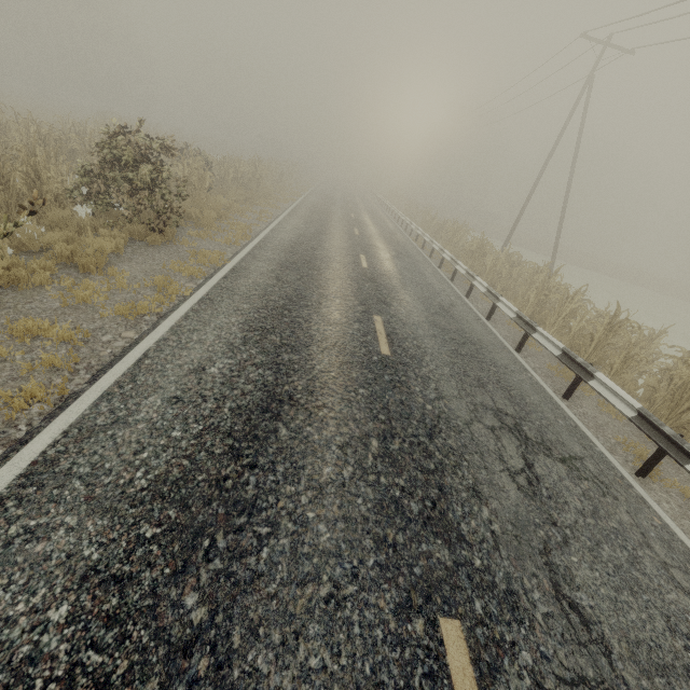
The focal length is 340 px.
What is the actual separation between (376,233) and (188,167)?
9606mm

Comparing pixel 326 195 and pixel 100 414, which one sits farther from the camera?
pixel 326 195

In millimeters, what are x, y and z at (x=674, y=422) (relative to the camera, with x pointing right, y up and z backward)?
(6295, -1473, -6594)

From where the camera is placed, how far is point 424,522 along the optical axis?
10.9 feet

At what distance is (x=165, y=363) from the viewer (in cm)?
451

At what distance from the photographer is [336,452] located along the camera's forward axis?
12.6 feet

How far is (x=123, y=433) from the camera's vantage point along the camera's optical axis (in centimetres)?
339

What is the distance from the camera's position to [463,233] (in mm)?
19891

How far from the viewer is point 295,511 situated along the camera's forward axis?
10.1 ft

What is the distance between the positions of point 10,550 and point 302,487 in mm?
2104

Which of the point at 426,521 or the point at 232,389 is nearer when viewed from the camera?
the point at 426,521

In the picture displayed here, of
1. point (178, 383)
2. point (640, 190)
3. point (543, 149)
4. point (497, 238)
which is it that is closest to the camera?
point (178, 383)

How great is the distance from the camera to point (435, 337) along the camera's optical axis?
25.0 feet

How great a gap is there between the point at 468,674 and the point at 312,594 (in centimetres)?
117

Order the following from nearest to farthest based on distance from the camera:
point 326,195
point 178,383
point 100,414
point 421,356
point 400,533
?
point 400,533
point 100,414
point 178,383
point 421,356
point 326,195

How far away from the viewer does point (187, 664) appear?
2045mm

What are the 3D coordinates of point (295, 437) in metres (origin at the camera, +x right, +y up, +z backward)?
(-0.55, -1.03, -3.87)

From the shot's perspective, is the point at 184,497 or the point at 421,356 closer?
the point at 184,497

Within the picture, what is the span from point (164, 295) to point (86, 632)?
18.0ft

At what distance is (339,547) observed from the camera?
2.89 meters
